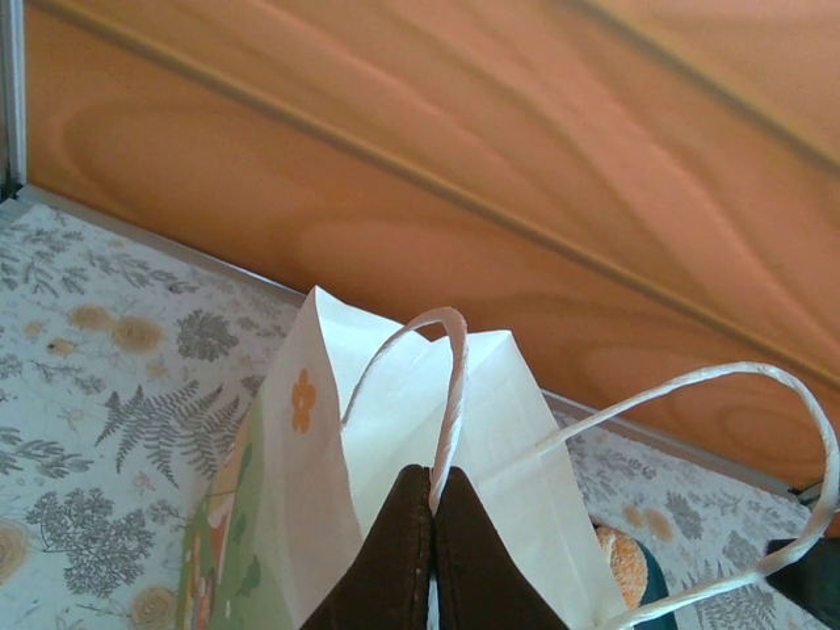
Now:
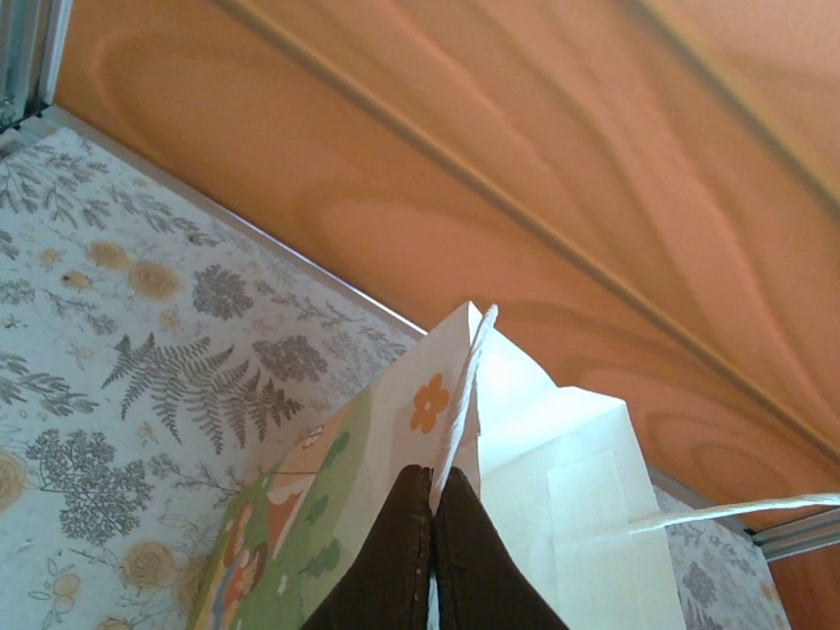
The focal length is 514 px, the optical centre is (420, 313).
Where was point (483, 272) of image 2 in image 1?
[463, 273]
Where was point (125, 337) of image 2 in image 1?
[113, 394]
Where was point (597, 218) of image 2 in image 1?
[564, 201]
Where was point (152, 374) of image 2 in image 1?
[144, 425]
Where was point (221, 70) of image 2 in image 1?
[172, 123]
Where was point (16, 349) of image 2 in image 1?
[8, 422]
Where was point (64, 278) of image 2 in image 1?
[50, 347]
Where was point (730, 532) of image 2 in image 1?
[771, 495]
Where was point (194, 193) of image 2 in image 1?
[171, 244]
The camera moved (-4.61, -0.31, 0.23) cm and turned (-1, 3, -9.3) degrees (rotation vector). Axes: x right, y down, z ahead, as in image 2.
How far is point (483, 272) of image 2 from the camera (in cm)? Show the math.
Same point in image 1: (463, 273)
Lens distortion: small
Without the rotation = (463, 273) rotated by (1, -3, 9.3) degrees = (443, 269)
Disparity in x = 443 − 483 = -40 px
Pixels from centre = 443 − 420 = 23 px
Depth = (focal length × move right − pixels from centre × move ahead) ÷ disparity = (514 × (-4.61) − 23 × 0.23) ÷ (-40) = (-2369.54 − 5.29) ÷ (-40) = -2374.83 ÷ (-40) = 59.4 cm
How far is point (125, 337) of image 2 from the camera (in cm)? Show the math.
Same point in image 1: (113, 394)
Lens distortion: small
Without the rotation = (113, 394) rotated by (1, -3, 9.3) degrees = (67, 333)
Disparity in x = 67 − 125 = -58 px
Pixels from centre = 67 − 420 = -353 px
Depth = (focal length × move right − pixels from centre × move ahead) ÷ disparity = (514 × (-4.61) − (-353) × 0.23) ÷ (-58) = (-2369.54 − (-81.19)) ÷ (-58) = -2288.35 ÷ (-58) = 39.5 cm
